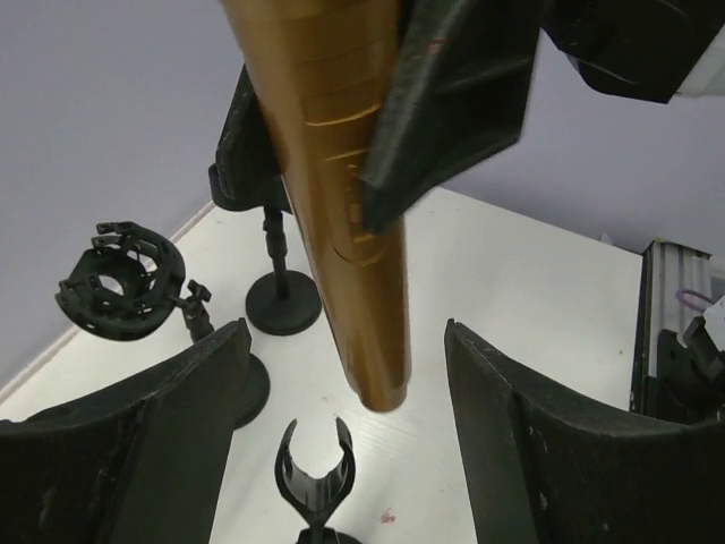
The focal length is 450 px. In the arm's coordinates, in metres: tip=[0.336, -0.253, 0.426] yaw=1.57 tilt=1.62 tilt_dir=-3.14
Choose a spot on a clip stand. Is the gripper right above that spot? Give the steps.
Clip stand: at (315, 499)
Going straight down, the gripper lands at: (346, 333)
Offset right in the picture ≈ -0.014 m
Offset up in the picture ≈ -0.022 m
Picture right, in the arm's axes = (cos(yaw), sin(yaw)) = (cos(1.57), sin(1.57)) = (0.001, 1.000)
Picture up, in the arm's axes = (-sin(yaw), cos(yaw)) = (-1.000, 0.001)
Move = offset right × picture right + offset up × picture up = -0.014 × (0.001, 1.000) + (-0.022) × (-1.000, 0.001) = (0.022, -0.014) m
Goal = tip + move = (0.336, -0.253) + (0.022, -0.014) = (0.358, -0.267) m
Length of the move = √(0.022² + (-0.014)²) = 0.026 m
Lined up (within 0.02 m)? 0.026 ≥ 0.02, so no
